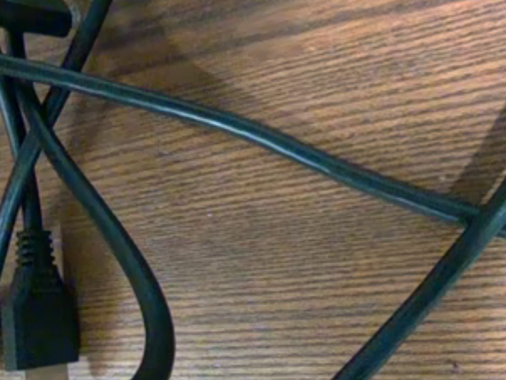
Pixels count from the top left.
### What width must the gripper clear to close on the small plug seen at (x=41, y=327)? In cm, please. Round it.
About 2 centimetres.

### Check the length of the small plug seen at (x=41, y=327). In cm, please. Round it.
4 centimetres.

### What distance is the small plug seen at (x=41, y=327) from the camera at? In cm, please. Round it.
That's 16 centimetres.

